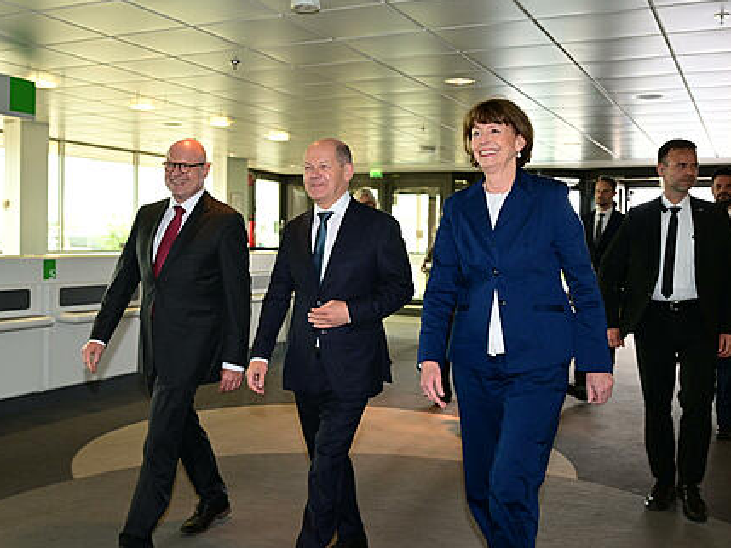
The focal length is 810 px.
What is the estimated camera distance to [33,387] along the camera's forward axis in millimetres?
6526

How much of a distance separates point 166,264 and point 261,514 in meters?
1.46

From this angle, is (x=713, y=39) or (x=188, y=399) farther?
(x=713, y=39)

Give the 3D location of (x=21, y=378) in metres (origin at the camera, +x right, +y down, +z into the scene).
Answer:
(-2.78, 0.85, 6.41)

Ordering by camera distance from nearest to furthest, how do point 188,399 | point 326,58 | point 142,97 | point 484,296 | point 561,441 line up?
point 484,296 → point 188,399 → point 561,441 → point 326,58 → point 142,97

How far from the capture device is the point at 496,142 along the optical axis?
2746mm

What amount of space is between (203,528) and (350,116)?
7.90m

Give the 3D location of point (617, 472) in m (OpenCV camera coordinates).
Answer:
(1.55, 1.22, 5.05)

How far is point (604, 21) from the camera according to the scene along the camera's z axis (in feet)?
20.2

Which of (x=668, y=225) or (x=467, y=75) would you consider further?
(x=467, y=75)

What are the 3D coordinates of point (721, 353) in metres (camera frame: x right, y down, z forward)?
(1.80, 0.40, 4.17)

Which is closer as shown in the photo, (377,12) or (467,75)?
(377,12)

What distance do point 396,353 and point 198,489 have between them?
23.3 ft

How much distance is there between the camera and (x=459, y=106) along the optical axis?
9.85 m

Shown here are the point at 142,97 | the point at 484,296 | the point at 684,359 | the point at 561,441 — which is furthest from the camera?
the point at 142,97

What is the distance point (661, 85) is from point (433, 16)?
3.42 metres

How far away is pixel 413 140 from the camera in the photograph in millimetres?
13196

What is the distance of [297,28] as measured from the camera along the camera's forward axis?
653cm

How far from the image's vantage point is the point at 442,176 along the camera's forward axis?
18013 millimetres

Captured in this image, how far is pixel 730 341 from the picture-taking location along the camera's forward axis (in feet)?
13.6

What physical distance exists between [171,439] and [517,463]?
1.42 metres

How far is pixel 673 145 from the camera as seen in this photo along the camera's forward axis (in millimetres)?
4134

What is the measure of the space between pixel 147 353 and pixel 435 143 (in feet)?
35.0
